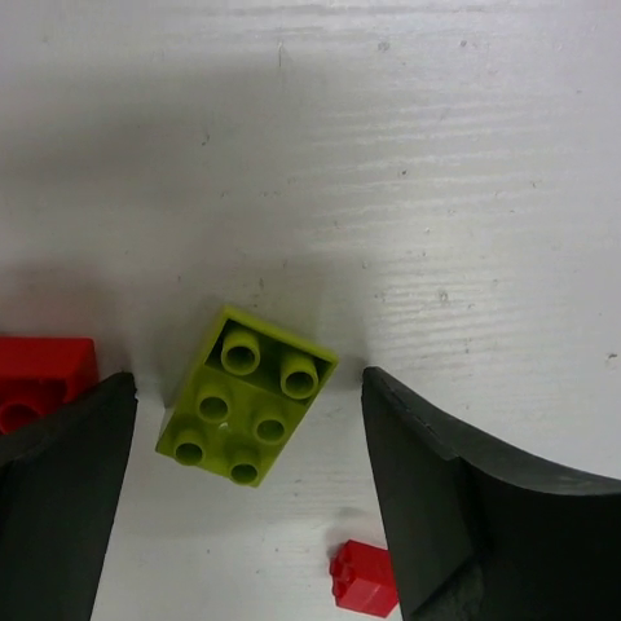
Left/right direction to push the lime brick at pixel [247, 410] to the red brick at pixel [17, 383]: left.
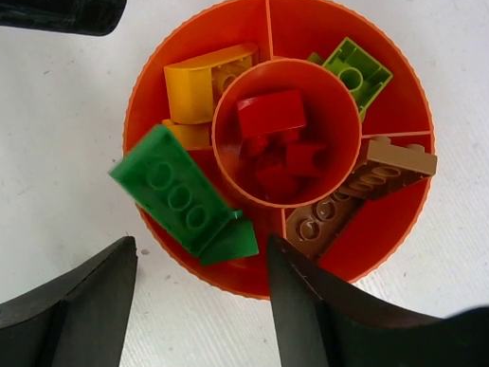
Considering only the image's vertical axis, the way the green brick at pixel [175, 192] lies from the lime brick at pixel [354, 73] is down.
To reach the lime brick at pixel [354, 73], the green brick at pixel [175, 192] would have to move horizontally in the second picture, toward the right.
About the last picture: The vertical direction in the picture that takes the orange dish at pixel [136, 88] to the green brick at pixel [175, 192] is down.
